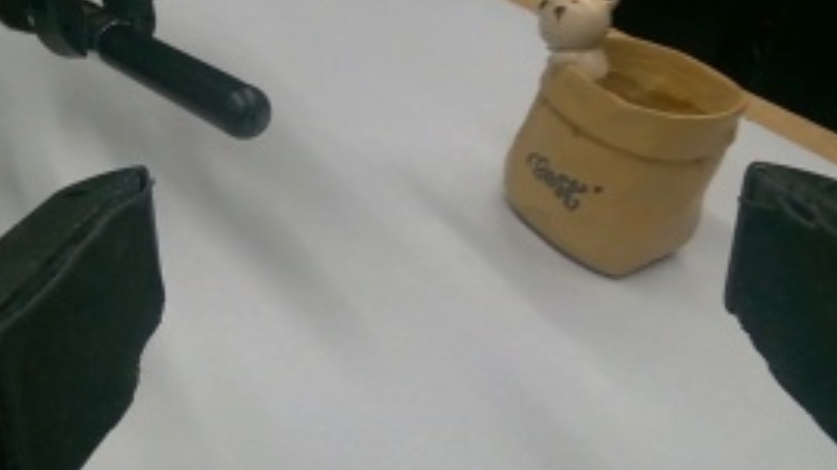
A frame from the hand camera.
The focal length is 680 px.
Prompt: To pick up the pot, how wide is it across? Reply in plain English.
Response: 2.9 inches wide.

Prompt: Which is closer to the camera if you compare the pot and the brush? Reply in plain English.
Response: The brush is in front.

